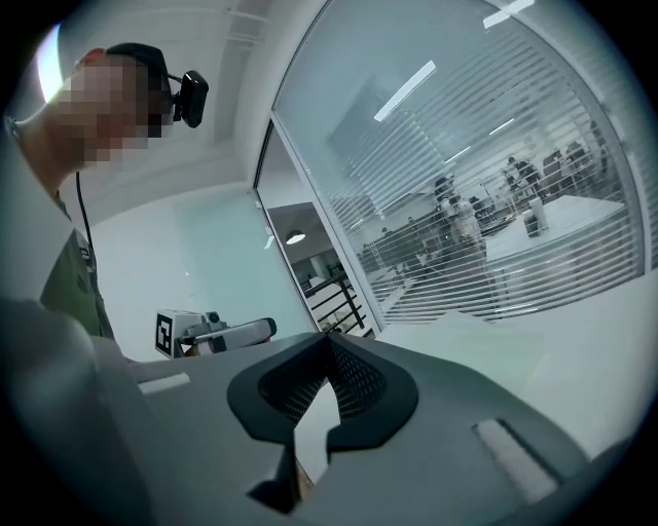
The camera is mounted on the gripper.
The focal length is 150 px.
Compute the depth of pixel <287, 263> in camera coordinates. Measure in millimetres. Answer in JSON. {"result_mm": 1527}
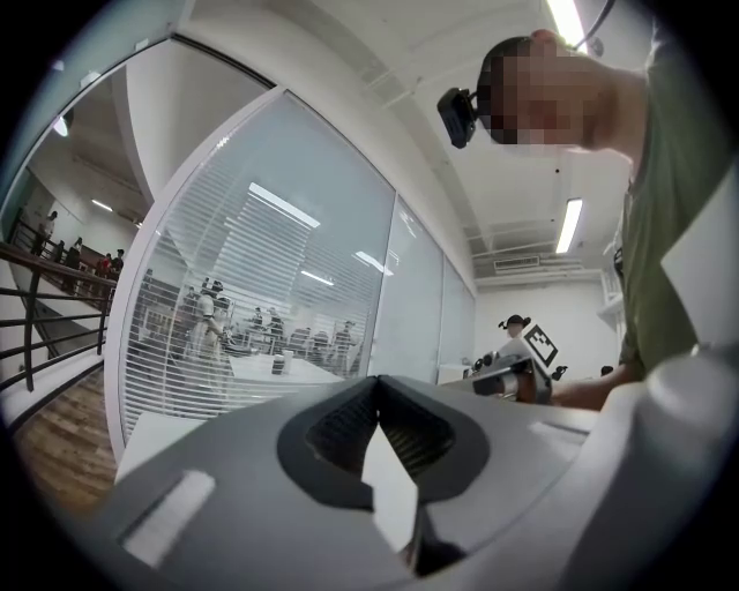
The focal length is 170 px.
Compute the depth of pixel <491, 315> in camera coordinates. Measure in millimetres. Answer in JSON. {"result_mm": 3158}
